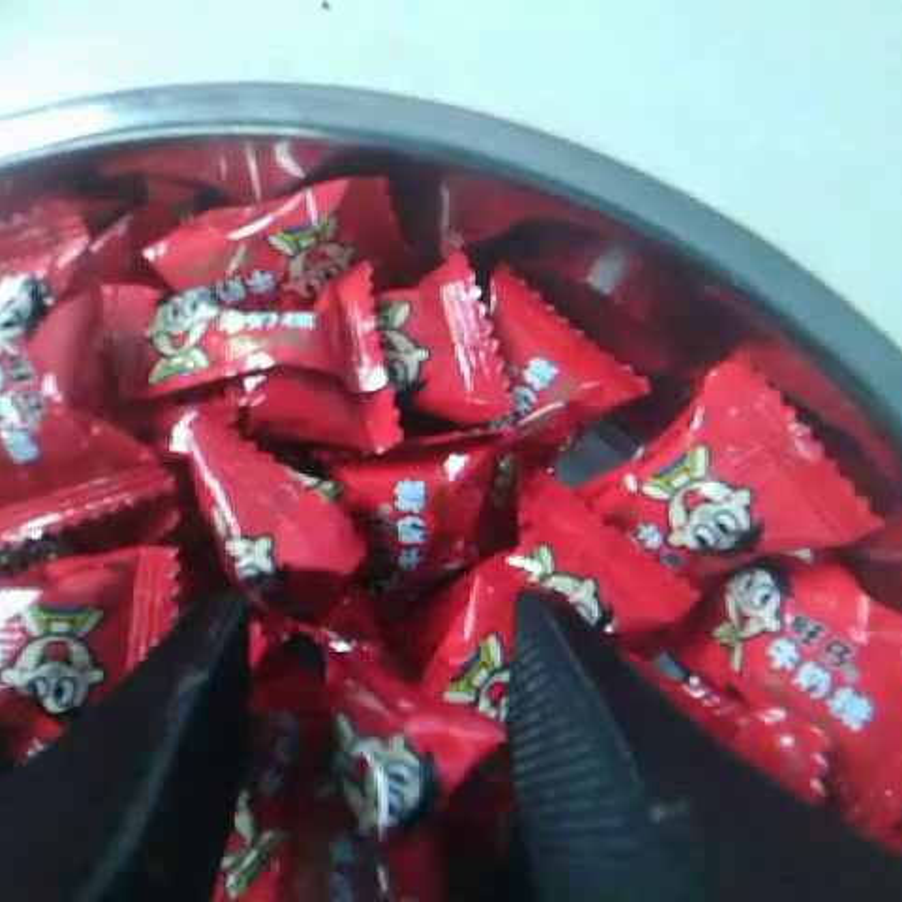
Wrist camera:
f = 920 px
Which one, up or down in the camera frame, makes the tool point straight at the red candy located at <733, 487>?
Answer: up
